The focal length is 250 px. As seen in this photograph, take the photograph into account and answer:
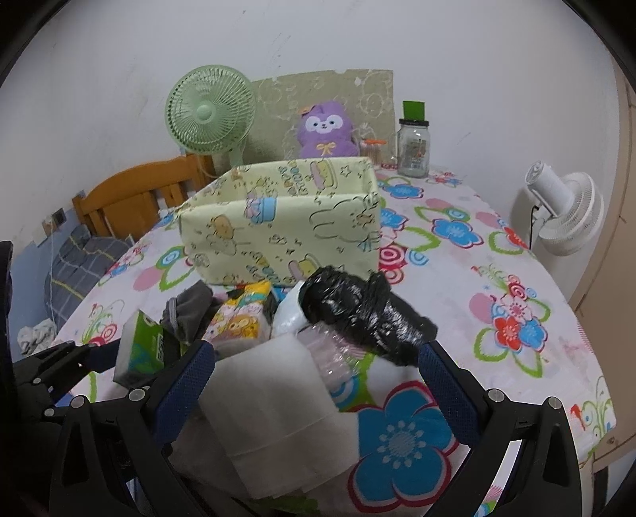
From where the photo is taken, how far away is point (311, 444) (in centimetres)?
10.2

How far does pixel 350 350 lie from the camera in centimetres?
18.5

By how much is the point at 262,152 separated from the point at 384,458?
29.18 inches

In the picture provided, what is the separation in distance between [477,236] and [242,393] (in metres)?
0.344

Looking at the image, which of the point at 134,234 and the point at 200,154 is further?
the point at 134,234

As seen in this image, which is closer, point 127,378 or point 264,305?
point 127,378

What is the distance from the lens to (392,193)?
1.427ft

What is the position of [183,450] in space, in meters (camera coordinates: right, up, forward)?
(-0.095, -0.127, 0.121)

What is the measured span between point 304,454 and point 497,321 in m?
0.199

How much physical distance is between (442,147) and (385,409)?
688 mm

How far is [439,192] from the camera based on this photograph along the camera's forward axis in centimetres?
43.0

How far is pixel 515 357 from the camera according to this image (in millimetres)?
148

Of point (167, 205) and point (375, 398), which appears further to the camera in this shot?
point (167, 205)

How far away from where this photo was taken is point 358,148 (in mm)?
545

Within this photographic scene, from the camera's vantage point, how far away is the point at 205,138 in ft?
1.419

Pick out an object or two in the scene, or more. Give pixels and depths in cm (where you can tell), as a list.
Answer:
- white tissue roll pack (278, 398): 11.4 cm
- white fan (565, 215)

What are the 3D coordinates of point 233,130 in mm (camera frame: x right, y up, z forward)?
(-177, 303, 439)

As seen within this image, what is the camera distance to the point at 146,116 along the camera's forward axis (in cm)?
56.9
